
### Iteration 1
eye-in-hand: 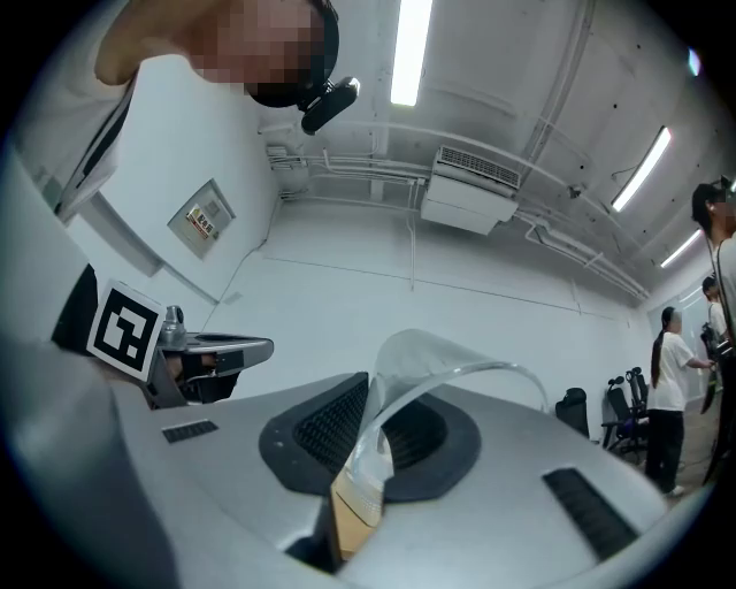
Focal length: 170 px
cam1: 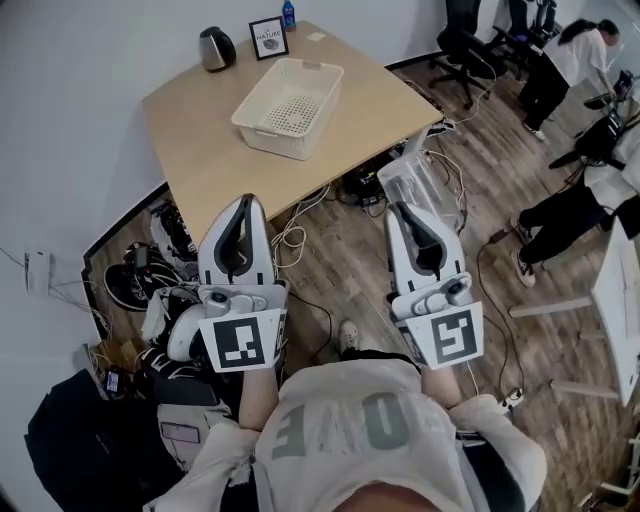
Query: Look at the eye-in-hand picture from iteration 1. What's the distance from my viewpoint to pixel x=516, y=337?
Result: 4.7 feet

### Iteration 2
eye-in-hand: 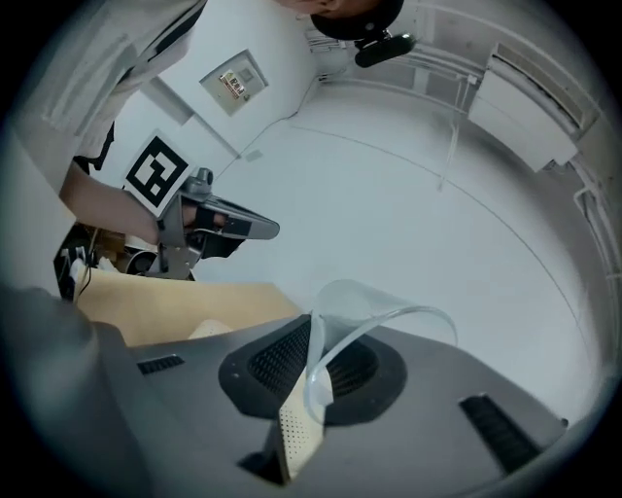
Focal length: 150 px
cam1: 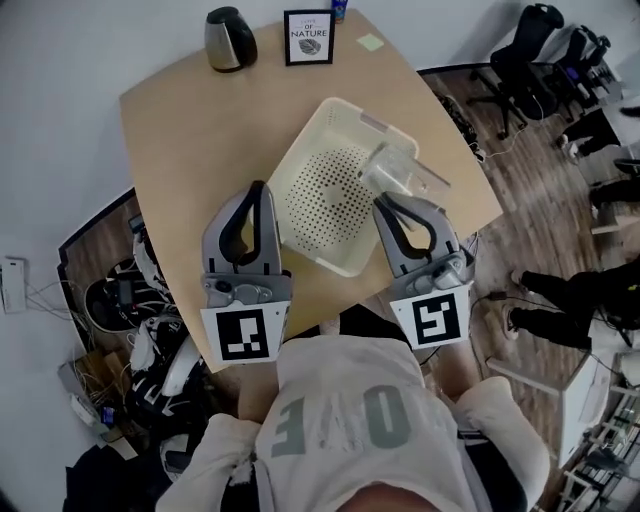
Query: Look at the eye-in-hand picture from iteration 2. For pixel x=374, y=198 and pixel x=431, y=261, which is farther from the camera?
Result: pixel x=374, y=198
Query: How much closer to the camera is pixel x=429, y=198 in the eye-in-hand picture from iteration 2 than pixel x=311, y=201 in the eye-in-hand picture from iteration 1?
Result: 4.7 feet
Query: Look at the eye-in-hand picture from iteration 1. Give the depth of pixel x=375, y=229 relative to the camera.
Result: 6.7 feet
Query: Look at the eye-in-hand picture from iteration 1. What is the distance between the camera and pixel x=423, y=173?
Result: 5.5 feet
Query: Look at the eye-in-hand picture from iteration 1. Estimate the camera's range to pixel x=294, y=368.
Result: 4.1 feet
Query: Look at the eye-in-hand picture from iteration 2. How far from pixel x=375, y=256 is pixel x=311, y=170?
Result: 2.9 feet
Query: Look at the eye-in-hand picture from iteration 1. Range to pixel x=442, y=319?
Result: 5.0 feet
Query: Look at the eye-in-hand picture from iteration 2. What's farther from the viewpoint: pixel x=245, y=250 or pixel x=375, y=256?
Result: pixel x=245, y=250
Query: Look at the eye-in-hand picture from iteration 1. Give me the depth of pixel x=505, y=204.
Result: 4.7 feet
